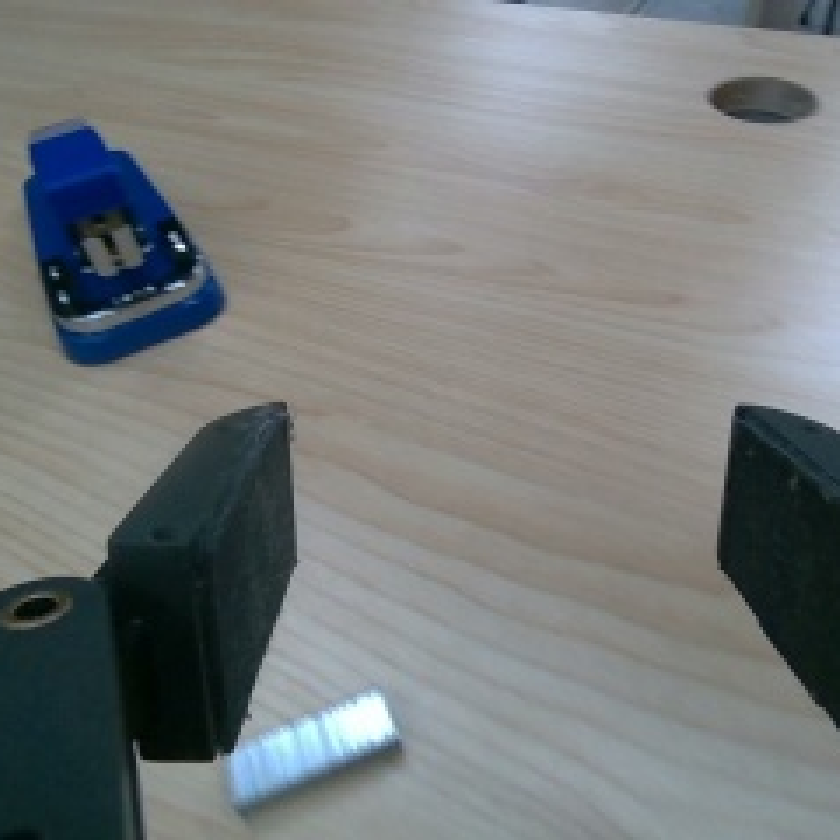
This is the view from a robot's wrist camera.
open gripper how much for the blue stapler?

about 4.9 cm

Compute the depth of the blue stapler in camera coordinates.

about 26.4 cm

